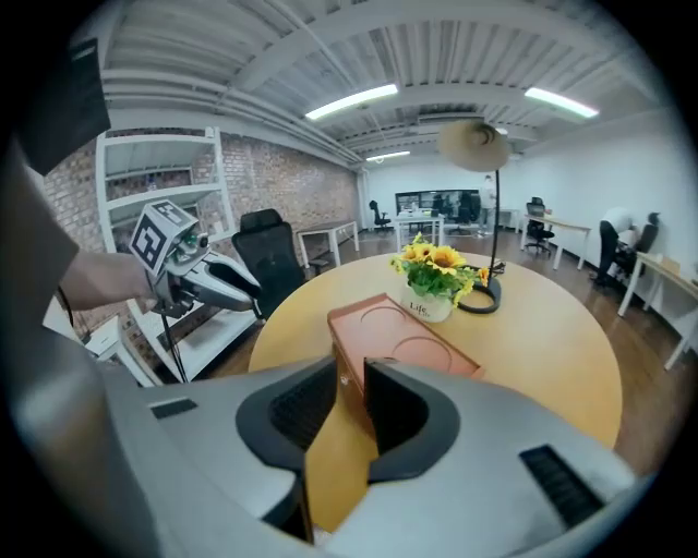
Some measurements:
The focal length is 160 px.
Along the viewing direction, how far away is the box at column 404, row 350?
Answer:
0.206 m
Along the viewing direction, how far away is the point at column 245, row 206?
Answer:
1.883 m
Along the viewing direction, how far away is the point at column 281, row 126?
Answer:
1.984 m
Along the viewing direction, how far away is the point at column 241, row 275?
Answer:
0.230 m
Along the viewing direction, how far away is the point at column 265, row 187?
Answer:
2.143 m
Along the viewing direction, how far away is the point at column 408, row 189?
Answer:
4.579 m
